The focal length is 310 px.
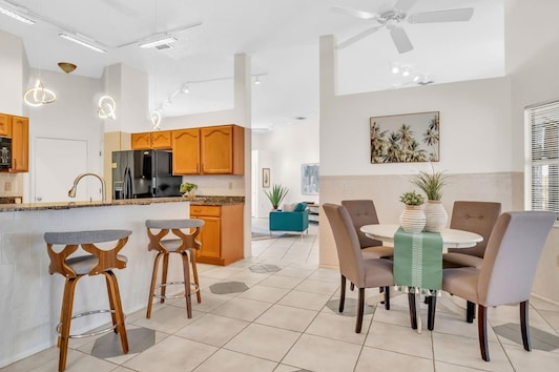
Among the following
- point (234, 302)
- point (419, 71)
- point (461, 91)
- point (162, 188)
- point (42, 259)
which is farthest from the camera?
point (419, 71)

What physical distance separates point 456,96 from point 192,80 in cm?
454

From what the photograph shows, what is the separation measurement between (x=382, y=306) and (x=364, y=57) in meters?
3.79

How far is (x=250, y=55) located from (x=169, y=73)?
1667mm

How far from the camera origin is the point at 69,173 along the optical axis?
531 cm

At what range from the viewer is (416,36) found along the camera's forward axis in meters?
4.37

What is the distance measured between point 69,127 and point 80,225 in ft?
12.8

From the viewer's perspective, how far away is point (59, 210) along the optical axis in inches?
88.6

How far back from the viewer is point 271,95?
7.07m

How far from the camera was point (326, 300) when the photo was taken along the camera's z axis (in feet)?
10.2

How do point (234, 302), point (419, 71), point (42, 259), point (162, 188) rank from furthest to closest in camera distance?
point (419, 71)
point (162, 188)
point (234, 302)
point (42, 259)

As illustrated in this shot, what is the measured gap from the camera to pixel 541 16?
10.6 feet

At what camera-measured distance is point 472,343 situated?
225cm

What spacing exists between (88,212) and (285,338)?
184 centimetres

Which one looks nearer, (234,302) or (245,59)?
(234,302)

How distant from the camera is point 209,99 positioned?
7.37 meters

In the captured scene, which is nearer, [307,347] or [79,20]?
[307,347]

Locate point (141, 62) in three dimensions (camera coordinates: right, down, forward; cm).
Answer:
(-231, -206, 520)

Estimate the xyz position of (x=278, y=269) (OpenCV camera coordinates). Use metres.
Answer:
(-0.01, 1.18, 4.29)

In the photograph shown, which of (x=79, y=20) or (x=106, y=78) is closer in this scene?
(x=79, y=20)

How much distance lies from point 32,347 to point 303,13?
13.6 ft

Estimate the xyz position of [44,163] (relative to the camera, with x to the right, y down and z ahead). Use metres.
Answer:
(-3.89, -0.37, 5.07)

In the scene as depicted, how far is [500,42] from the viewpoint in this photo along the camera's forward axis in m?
4.63
